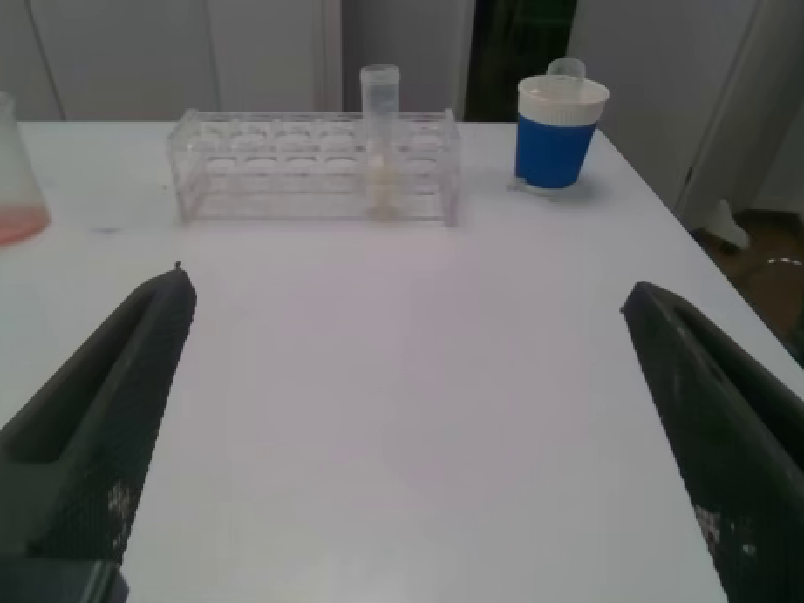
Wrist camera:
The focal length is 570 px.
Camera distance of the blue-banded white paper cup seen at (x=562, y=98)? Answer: 49.5 cm
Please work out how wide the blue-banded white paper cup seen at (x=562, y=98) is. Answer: 6.8 cm
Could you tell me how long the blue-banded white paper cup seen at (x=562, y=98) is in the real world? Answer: 11.7 cm
